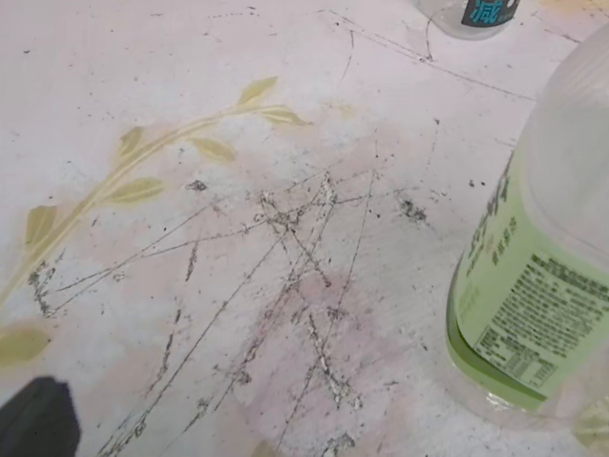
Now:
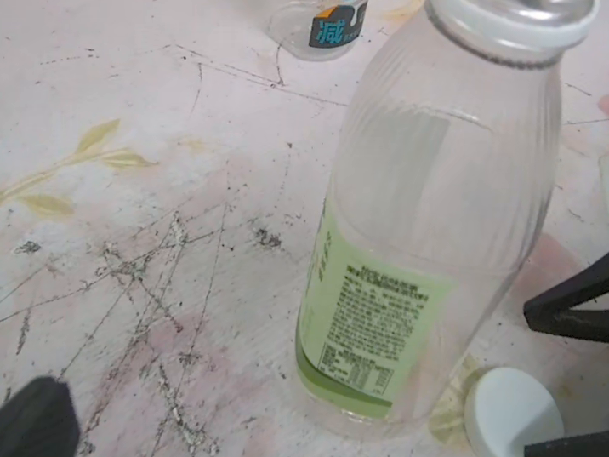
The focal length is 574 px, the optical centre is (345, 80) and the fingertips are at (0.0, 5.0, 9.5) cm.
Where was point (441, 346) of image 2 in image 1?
out of view
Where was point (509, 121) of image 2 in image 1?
out of view
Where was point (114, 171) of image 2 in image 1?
[271, 125]
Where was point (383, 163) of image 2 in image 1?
[591, 156]
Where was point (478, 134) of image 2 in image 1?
out of view
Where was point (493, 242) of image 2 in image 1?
out of view
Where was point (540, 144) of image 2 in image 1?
out of view
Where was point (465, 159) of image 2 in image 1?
out of view
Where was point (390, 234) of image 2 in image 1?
[591, 231]
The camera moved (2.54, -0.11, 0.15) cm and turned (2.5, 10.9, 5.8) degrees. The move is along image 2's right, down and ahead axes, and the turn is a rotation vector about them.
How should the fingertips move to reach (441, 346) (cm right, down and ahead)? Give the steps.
Same point in image 1: out of view, so can't triangulate
Depth ≈ 18.2 cm
Right of the camera ≈ 3.0 cm
Down from the camera ≈ 7.9 cm
Offset = (right, down, depth) − fingertips = (3.0, 7.9, 18.2) − (0.0, 5.0, 9.5) = (3.0, 2.9, 8.7) cm
Between the fingers? no
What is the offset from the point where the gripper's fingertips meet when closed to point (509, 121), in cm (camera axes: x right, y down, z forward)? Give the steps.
Same point in image 1: out of view, so can't triangulate
Depth ≈ 13.6 cm
Right of the camera = (x − centre x) × depth / focal length = (509 − 345) × 13.6 / 574 = 3.9 cm
Down from the camera = (y − centre y) × depth / focal length = (121 − 80) × 13.6 / 574 = 1.0 cm
Offset = (right, down, depth) − fingertips = (3.9, 1.0, 13.6) − (0.0, 5.0, 9.5) = (3.9, -4.0, 4.1) cm
Between the fingers? no
